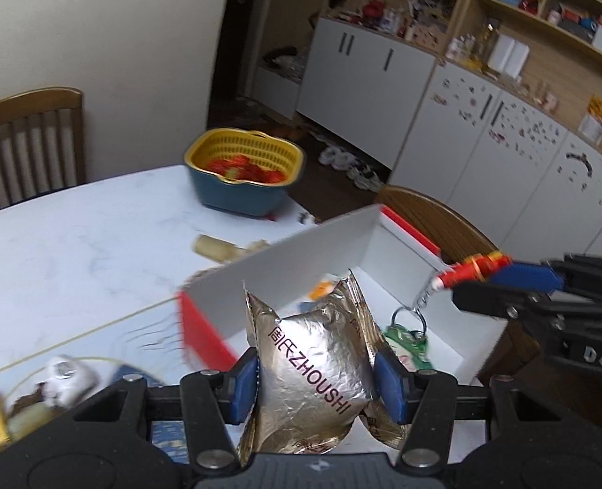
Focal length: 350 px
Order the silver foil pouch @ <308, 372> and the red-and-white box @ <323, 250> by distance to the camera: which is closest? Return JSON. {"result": "silver foil pouch"}
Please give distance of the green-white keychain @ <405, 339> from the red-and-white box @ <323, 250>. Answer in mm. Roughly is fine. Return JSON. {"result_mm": 137}
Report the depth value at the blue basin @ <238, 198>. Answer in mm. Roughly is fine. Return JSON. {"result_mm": 499}
